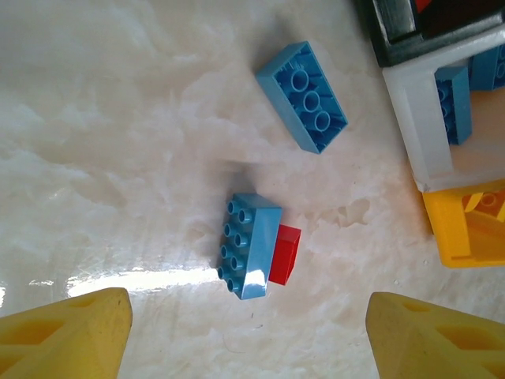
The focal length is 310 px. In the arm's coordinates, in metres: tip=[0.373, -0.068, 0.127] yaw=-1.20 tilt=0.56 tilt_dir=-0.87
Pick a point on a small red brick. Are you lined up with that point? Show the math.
Small red brick: at (284, 253)
Going straight down, the gripper lands at: (154, 203)
Error right in the picture ≈ 0.073 m
Error up in the picture ≈ -0.036 m
Picture right, in the arm's axes = (cos(yaw), sin(yaw)) = (cos(-1.20), sin(-1.20)) = (0.362, -0.932)
Picture up, in the arm's axes = (-sin(yaw), cos(yaw)) = (0.932, 0.362)
Move = error right × picture right + error up × picture up = 0.073 × (0.362, -0.932) + (-0.036) × (0.932, 0.362) = (-0.007, -0.081) m
Target = tip + move = (0.373, -0.068) + (-0.007, -0.081) = (0.366, -0.149) m
Length of the move = √((-0.007)² + (-0.081)²) = 0.081 m
Lined up (within 0.02 m)? 0.081 ≥ 0.02, so no
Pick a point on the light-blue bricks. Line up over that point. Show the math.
Light-blue bricks: at (301, 96)
Going straight down, the gripper lands at: (154, 203)
Error right in the picture ≈ 0.088 m
Error up in the picture ≈ 0.063 m
Picture right, in the arm's axes = (cos(yaw), sin(yaw)) = (cos(-1.20), sin(-1.20)) = (0.362, -0.932)
Picture up, in the arm's axes = (-sin(yaw), cos(yaw)) = (0.932, 0.362)
Move = error right × picture right + error up × picture up = 0.088 × (0.362, -0.932) + 0.063 × (0.932, 0.362) = (0.091, -0.059) m
Target = tip + move = (0.373, -0.068) + (0.091, -0.059) = (0.464, -0.127) m
Length of the move = √(0.091² + (-0.059)²) = 0.108 m
Lined up already (within 0.02 m)? 0.108 ≥ 0.02, so no
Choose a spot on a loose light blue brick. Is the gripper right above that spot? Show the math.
Loose light blue brick: at (248, 245)
Going straight down, the gripper lands at: (154, 203)
Error right in the picture ≈ 0.048 m
Error up in the picture ≈ -0.026 m
Picture right, in the arm's axes = (cos(yaw), sin(yaw)) = (cos(-1.20), sin(-1.20)) = (0.362, -0.932)
Picture up, in the arm's axes = (-sin(yaw), cos(yaw)) = (0.932, 0.362)
Move = error right × picture right + error up × picture up = 0.048 × (0.362, -0.932) + (-0.026) × (0.932, 0.362) = (-0.007, -0.054) m
Target = tip + move = (0.373, -0.068) + (-0.007, -0.054) = (0.366, -0.122) m
Length of the move = √((-0.007)² + (-0.054)²) = 0.054 m
Lined up (within 0.02 m)? 0.054 ≥ 0.02, so no
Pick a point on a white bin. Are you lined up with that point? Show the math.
White bin: at (406, 110)
Going straight down, the gripper lands at: (154, 203)
Error right in the picture ≈ 0.173 m
Error up in the picture ≈ 0.054 m
Picture right, in the arm's axes = (cos(yaw), sin(yaw)) = (cos(-1.20), sin(-1.20)) = (0.362, -0.932)
Picture up, in the arm's axes = (-sin(yaw), cos(yaw)) = (0.932, 0.362)
Move = error right × picture right + error up × picture up = 0.173 × (0.362, -0.932) + 0.054 × (0.932, 0.362) = (0.113, -0.142) m
Target = tip + move = (0.373, -0.068) + (0.113, -0.142) = (0.486, -0.210) m
Length of the move = √(0.113² + (-0.142)²) = 0.181 m
Lined up (within 0.02 m)? 0.181 ≥ 0.02, so no
